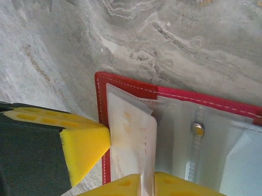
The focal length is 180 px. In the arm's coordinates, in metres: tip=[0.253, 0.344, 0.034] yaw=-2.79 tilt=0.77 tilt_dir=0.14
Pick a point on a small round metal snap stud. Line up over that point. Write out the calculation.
Small round metal snap stud: pixel (198, 130)
Spot straight below the gripper: (150, 178)
Gap right in the image ≈ 0.019 m
Gap up in the image ≈ 0.029 m
Image right, in the arm's axes = (cos(yaw), sin(yaw)) = (cos(-2.79), sin(-2.79)) = (-0.939, -0.344)
Image up, in the arm's axes = (-sin(yaw), cos(yaw)) = (0.344, -0.939)
Move = gap right · image right + gap up · image up = 0.019 · (-0.939, -0.344) + 0.029 · (0.344, -0.939) = (-0.008, -0.034) m
Goal = tip + move = (0.253, 0.344) + (-0.008, -0.034) = (0.245, 0.310) m
Length of the move = √((-0.008)² + (-0.034)²) = 0.035 m
Lined up before the move (within 0.02 m)? 0.035 ≥ 0.02, so no
